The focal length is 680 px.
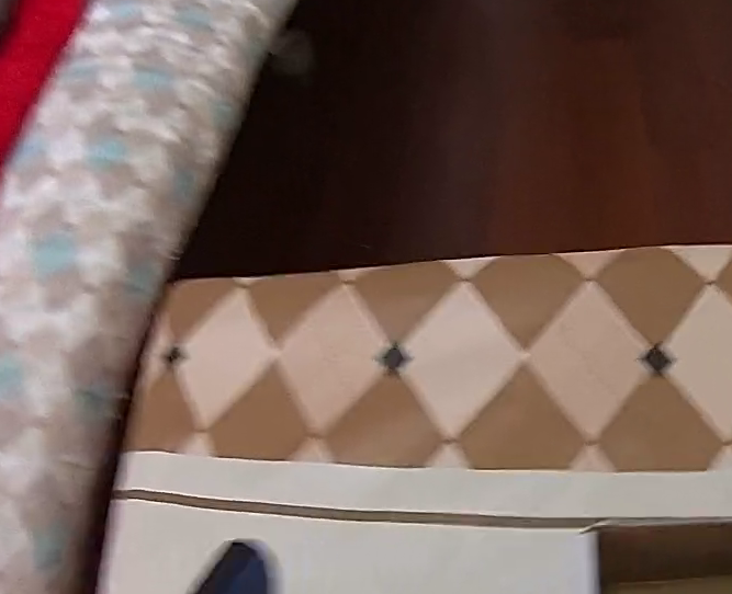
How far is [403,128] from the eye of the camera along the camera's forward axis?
3.660 feet

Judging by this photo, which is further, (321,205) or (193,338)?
(321,205)

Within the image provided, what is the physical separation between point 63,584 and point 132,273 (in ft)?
0.660

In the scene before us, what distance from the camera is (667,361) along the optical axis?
0.282 meters

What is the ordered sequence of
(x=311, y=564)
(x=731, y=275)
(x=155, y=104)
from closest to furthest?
(x=311, y=564) → (x=731, y=275) → (x=155, y=104)

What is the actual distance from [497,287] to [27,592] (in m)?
0.307

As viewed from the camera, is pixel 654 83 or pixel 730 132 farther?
pixel 654 83

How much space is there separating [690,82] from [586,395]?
0.997 meters

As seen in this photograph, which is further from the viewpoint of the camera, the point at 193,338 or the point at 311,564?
the point at 193,338

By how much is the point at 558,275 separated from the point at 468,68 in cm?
95.8

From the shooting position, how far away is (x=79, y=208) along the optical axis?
0.438 meters

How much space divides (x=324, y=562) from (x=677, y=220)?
31.47 inches

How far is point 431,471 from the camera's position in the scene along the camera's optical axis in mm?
281

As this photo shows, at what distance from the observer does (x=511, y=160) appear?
101.7cm

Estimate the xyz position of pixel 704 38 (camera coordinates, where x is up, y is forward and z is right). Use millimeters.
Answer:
(523, 1124, 627)

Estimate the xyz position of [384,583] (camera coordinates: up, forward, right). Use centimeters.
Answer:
(-11.6, 25.7, 0.4)

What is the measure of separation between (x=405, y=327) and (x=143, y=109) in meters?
0.311

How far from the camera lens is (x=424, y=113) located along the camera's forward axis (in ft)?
3.704

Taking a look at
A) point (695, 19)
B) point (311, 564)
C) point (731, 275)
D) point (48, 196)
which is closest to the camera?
point (311, 564)

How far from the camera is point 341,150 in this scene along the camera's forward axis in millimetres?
1119

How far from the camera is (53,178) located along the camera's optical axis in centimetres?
44.8

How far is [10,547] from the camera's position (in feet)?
1.049

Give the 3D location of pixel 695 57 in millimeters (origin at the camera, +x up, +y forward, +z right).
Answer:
(465, 1093, 588)
